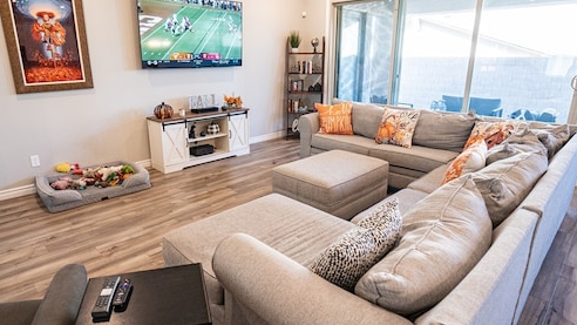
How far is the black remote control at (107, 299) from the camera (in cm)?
111.2
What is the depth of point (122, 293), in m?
1.146
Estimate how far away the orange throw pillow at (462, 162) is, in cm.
207.6
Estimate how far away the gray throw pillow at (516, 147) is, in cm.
203.1
